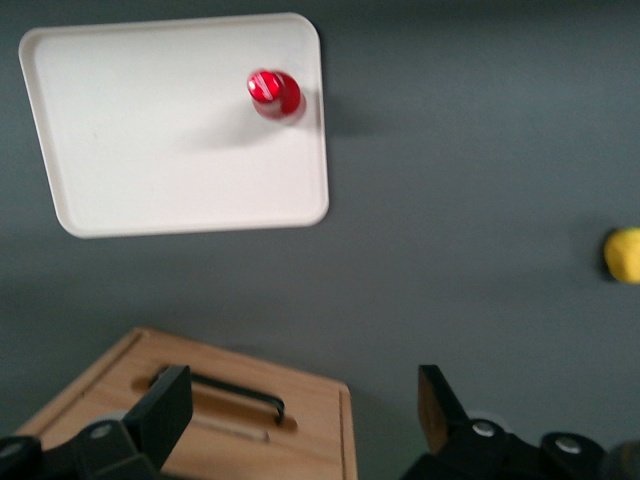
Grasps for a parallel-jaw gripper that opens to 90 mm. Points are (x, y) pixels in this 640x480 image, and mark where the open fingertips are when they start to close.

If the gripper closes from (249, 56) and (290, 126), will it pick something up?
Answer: Yes

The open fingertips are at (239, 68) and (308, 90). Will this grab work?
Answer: Yes

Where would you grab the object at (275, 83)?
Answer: [[253, 115], [295, 75]]

